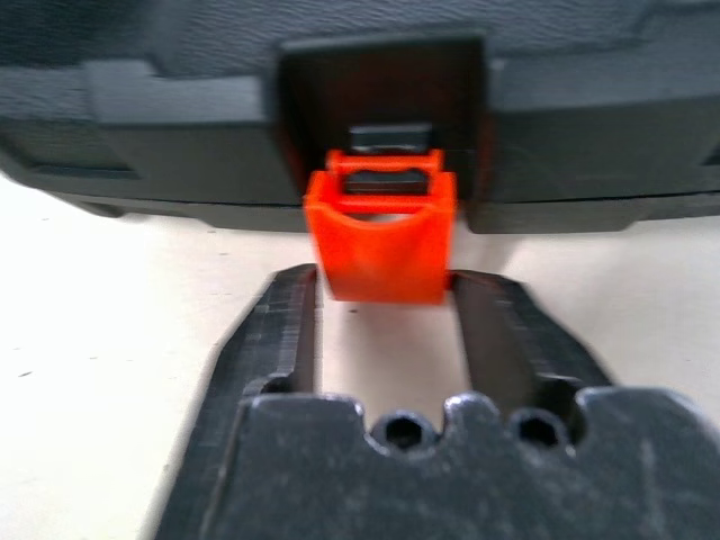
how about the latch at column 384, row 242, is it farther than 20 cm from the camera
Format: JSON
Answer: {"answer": false}
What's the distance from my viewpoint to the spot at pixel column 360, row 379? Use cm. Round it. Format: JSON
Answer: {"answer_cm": 12}
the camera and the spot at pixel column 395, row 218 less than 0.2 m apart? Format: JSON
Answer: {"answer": true}
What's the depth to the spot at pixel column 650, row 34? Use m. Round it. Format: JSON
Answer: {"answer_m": 0.06}
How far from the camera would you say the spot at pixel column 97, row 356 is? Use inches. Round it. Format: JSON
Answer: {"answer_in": 5}
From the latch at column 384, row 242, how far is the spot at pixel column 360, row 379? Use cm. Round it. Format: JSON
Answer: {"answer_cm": 5}
